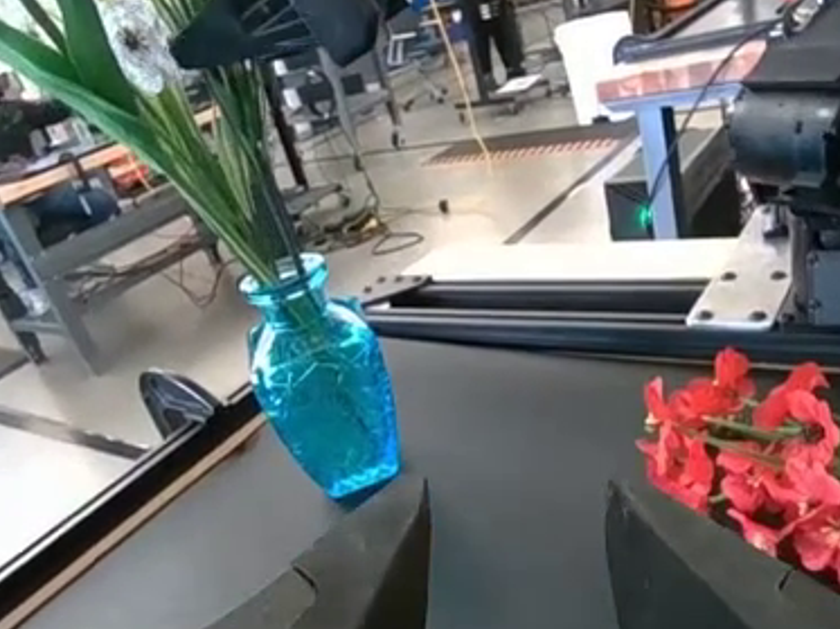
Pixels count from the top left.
### Which way should I push the blue vase to get it farther from the blossom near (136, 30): right or left, from the camera's view?
Right

### If an object sitting exactly at the photo's centre swapped places with the blossom, which way would the blossom move, left or right?
Right

### If a wipe transition reveals the image starting from the right edge, is the gripper revealed before or after the blue vase?
Before

